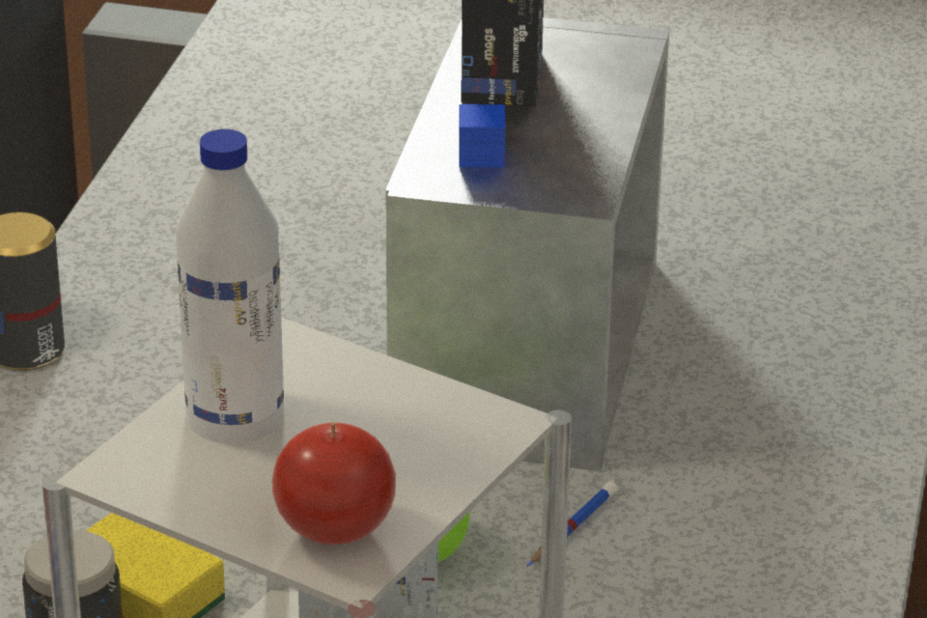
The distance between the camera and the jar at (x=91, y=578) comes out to 6.3ft.
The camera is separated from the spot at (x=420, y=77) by 9.1ft.
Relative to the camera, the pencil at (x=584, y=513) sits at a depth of 7.0ft.
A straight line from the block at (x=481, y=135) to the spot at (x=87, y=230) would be 1.7ft long.
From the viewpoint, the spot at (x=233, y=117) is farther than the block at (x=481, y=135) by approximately 1.8ft.
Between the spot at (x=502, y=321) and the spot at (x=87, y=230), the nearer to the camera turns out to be the spot at (x=502, y=321).
